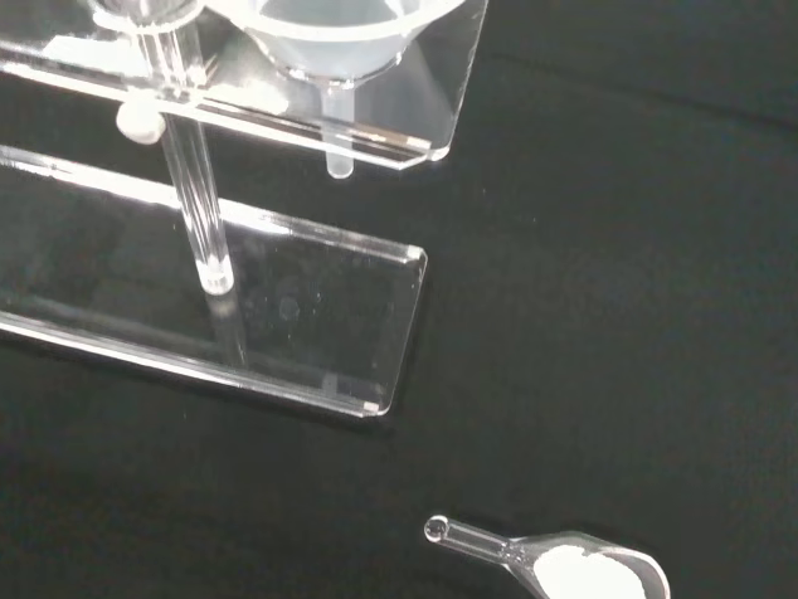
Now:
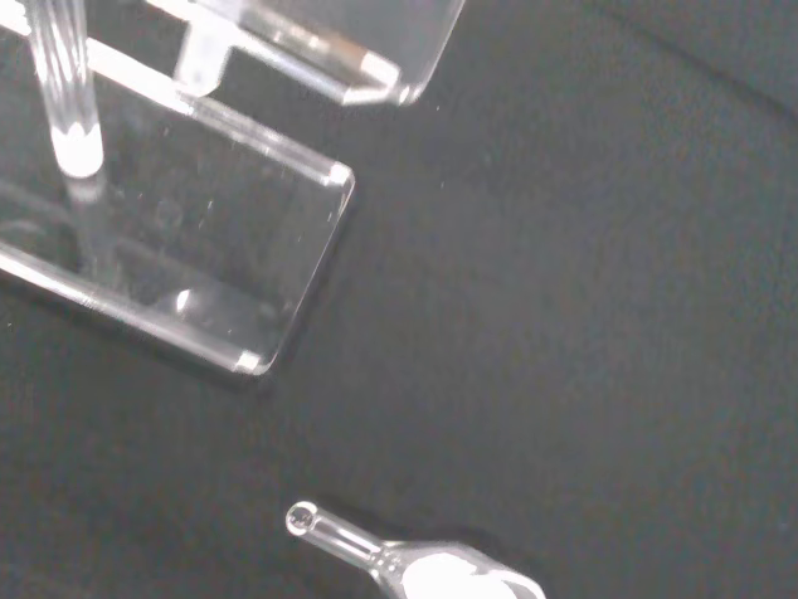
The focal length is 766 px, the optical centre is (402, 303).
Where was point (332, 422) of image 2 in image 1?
[446, 447]
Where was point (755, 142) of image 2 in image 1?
[769, 155]
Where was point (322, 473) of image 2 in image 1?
[446, 490]
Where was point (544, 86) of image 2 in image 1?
[568, 150]
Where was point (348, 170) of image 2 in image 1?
[420, 249]
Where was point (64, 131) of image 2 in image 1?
[205, 262]
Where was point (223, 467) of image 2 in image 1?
[365, 496]
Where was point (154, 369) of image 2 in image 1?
[298, 428]
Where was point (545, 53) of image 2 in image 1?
[563, 125]
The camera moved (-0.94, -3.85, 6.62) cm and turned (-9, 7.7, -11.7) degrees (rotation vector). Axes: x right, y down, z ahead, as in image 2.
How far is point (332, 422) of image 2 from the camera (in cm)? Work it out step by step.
Same point in image 1: (446, 447)
Lens distortion: small
With the camera's turn undone = (446, 447) rotated by (9, -7.7, 11.7) degrees = (326, 321)
Disparity in y = 321 − 422 = -101 px
Pixels from centre = 321 − 303 = 18 px
Depth = (focal length × move down − pixels from centre × move ahead) ÷ disparity = (766 × (-3.85) − 18 × 6.62) ÷ (-101) = (-2949.1 − 119.16) ÷ (-101) = -3068.26 ÷ (-101) = 30.4 cm
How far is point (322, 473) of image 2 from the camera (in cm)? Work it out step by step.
Same point in image 1: (446, 490)
Lens distortion: small
With the camera's turn undone = (446, 490) rotated by (9, -7.7, 11.7) degrees = (318, 362)
Disparity in y = 362 − 473 = -111 px
Pixels from centre = 362 − 303 = 59 px
Depth = (focal length × move down − pixels from centre × move ahead) ÷ disparity = (766 × (-3.85) − 59 × 6.62) ÷ (-111) = (-2949.1 − 390.58) ÷ (-111) = -3339.68 ÷ (-111) = 30.1 cm
